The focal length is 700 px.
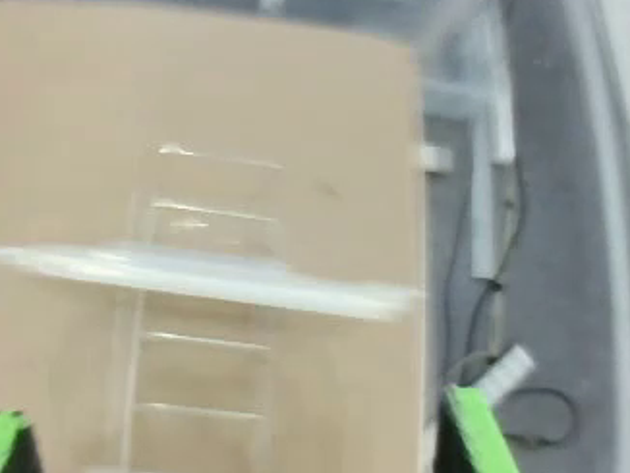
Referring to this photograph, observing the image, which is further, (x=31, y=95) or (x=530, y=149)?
(x=530, y=149)

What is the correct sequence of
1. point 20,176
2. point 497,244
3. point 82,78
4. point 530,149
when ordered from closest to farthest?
point 20,176, point 82,78, point 497,244, point 530,149

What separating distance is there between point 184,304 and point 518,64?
1.51 meters

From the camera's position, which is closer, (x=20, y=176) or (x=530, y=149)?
(x=20, y=176)

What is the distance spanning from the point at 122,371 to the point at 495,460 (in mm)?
369

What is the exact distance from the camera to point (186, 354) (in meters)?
0.46

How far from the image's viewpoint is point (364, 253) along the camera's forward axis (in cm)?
51.0

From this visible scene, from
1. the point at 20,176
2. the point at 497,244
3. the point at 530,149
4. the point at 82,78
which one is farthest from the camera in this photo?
the point at 530,149

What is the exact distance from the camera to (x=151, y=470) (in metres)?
0.43

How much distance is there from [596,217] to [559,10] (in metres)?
0.61

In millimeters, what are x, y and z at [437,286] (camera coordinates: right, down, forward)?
(268, 108, 1519)

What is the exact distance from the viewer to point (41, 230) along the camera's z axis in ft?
1.50

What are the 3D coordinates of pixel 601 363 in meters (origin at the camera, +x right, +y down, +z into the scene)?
(0.695, 0.299, 1.586)

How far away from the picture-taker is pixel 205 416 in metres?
0.45

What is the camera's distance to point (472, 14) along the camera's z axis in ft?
5.54

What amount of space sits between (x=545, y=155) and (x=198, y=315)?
1.42 m

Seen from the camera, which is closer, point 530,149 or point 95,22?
point 95,22

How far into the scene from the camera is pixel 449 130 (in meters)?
1.63

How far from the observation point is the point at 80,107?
48.7 centimetres

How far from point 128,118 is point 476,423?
0.42 m

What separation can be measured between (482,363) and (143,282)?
1.30 meters

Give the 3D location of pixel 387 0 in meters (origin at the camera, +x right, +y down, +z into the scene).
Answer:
(0.183, -0.576, 1.659)

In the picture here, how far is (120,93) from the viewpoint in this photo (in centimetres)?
49.7
